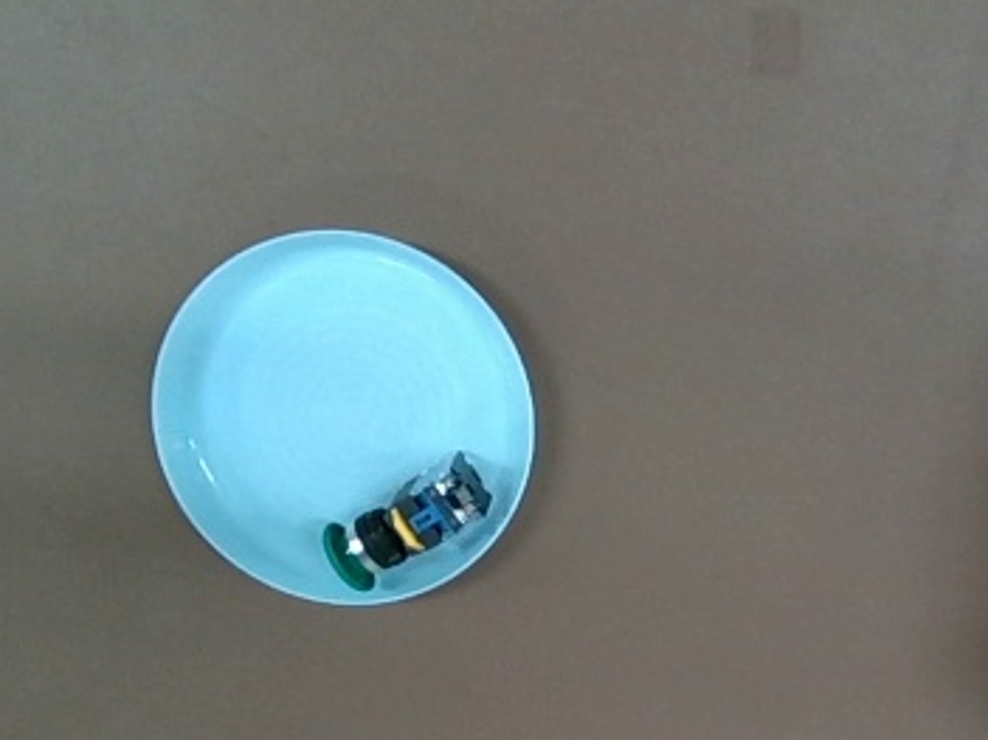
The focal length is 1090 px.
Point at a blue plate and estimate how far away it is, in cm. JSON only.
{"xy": [333, 367], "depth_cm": 54.0}
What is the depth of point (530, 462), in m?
0.538
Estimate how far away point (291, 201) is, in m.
0.522
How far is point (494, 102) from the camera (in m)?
0.512
